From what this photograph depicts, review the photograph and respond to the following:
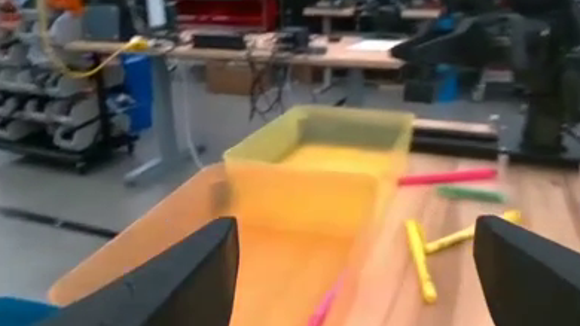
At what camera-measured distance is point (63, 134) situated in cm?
306.9

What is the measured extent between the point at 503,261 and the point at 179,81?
3166mm

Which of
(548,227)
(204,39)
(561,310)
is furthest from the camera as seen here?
(204,39)

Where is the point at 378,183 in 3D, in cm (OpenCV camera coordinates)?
(8.9, 2.1, 48.1)

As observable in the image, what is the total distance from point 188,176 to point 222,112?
1344 millimetres

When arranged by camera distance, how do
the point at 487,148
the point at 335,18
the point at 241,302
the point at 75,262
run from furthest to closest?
the point at 335,18 > the point at 75,262 > the point at 487,148 > the point at 241,302

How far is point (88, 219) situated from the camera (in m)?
2.49

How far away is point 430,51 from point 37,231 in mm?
2370

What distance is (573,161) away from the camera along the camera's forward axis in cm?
64.0

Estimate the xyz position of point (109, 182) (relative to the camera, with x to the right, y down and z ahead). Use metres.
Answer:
(-1.065, 0.114, 2.916)

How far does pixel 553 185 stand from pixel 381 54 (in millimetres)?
1534

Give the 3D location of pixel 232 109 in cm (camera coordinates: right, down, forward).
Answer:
(-49.4, -46.9, 425.1)

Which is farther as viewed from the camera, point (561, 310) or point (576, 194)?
point (576, 194)

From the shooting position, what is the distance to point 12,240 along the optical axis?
2.32 m

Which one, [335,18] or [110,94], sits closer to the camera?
[110,94]

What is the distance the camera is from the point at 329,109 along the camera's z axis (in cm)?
76.4

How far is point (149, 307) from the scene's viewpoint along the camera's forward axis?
66mm

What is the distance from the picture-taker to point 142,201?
2655 millimetres

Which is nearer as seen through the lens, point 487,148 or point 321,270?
point 321,270

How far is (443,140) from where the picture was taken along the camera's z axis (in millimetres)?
742

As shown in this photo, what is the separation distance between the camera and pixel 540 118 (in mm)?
655

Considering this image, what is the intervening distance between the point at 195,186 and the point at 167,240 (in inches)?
2.55

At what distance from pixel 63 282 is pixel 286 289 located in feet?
0.58
